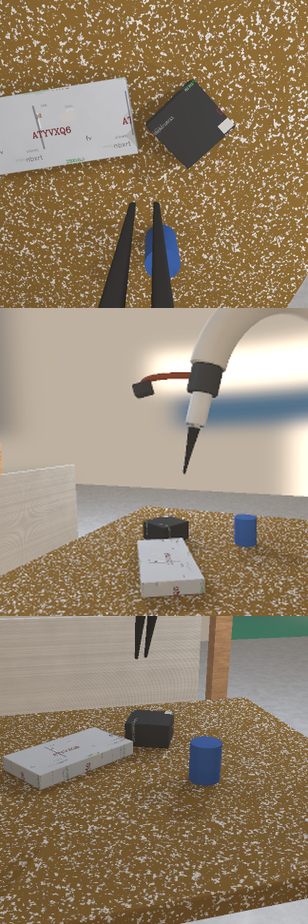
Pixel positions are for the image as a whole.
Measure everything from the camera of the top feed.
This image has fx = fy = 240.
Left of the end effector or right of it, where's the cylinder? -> Right, that's it.
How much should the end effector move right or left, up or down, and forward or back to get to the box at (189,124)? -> Go 0.05 m right, 0.02 m up and 0.13 m forward.
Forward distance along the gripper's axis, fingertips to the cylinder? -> About 0.07 m.
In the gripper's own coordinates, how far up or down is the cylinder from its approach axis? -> Should be 0.13 m down.
